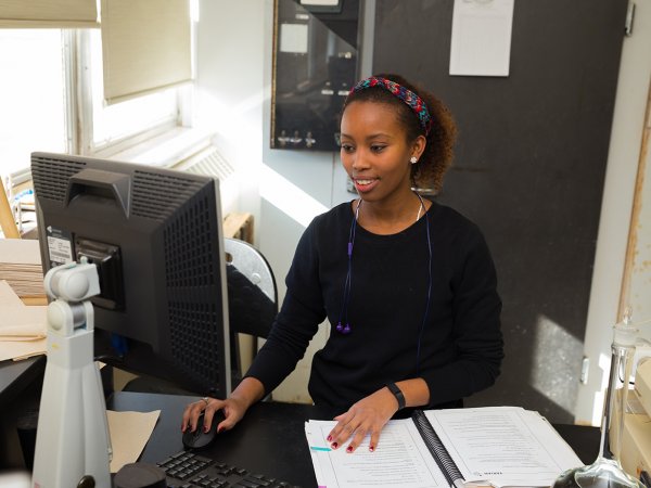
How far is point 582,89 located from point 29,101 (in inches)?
71.9

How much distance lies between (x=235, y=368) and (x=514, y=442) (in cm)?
95

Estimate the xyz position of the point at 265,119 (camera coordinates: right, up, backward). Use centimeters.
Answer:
(-22, 46, -278)

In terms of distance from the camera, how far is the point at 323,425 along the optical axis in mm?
1321

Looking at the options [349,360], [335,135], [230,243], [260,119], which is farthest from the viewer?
[260,119]

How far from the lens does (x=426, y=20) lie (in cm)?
251

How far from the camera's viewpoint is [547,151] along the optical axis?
8.56ft

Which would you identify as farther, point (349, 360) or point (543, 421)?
point (349, 360)

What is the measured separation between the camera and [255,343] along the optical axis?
10.4 feet

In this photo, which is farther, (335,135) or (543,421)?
(335,135)

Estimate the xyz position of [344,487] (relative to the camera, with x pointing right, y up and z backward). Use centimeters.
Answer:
(3, -36, -112)

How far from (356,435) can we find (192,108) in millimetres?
2754

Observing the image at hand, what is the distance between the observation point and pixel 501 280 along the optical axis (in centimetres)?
272

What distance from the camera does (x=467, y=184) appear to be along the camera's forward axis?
8.64ft

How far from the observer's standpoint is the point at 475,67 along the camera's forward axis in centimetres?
254

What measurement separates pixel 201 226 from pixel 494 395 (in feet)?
6.79

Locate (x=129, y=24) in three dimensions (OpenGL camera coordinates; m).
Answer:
(-0.68, 0.76, -2.62)

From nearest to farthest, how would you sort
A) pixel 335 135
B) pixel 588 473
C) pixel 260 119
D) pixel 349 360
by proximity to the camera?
pixel 588 473
pixel 349 360
pixel 335 135
pixel 260 119

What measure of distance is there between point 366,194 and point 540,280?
134 centimetres

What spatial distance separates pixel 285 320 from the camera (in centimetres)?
163

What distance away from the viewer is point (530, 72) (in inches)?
100

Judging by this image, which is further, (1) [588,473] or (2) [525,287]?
(2) [525,287]

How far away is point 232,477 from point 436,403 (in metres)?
0.49
